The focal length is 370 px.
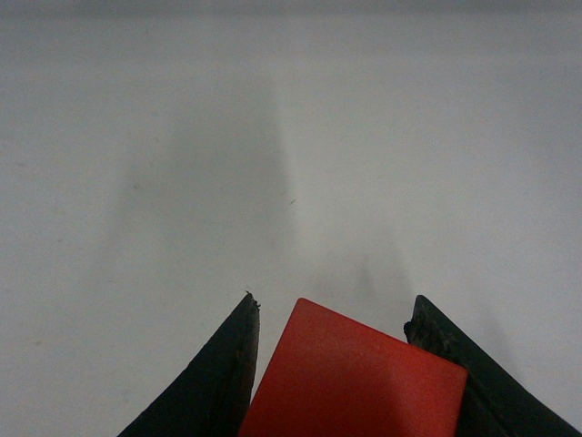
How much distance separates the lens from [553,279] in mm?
147

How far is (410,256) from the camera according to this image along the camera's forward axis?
0.147 meters

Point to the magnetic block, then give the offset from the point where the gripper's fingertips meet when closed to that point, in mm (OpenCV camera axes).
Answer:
(355, 381), offset (2, 6, -32)

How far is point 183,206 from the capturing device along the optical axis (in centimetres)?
15.6

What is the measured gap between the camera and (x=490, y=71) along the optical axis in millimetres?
208

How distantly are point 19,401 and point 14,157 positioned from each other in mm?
97

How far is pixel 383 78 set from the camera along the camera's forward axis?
19.8cm

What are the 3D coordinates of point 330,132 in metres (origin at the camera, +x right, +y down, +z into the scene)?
(0.016, -0.046, 0.176)

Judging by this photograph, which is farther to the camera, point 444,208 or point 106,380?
point 444,208

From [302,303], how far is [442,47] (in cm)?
20.3

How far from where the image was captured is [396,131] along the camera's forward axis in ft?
0.590

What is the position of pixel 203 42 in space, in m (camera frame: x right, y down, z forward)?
(-0.053, -0.104, 0.203)

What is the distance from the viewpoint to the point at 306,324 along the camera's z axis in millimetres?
76

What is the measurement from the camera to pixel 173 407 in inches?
2.48

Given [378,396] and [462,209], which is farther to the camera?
[462,209]

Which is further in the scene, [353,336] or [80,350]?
[80,350]

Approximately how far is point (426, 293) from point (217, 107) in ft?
0.419

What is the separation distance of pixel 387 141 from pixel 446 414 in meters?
0.133
